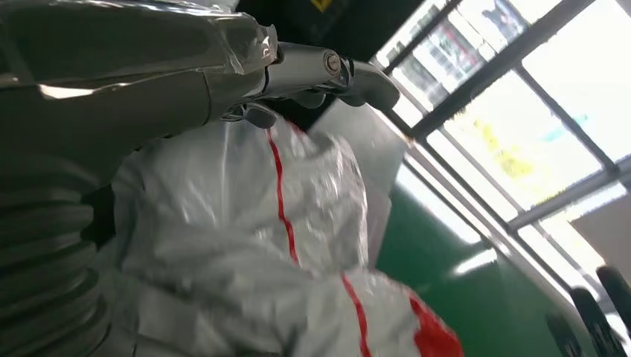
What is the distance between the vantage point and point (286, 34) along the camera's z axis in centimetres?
32.0
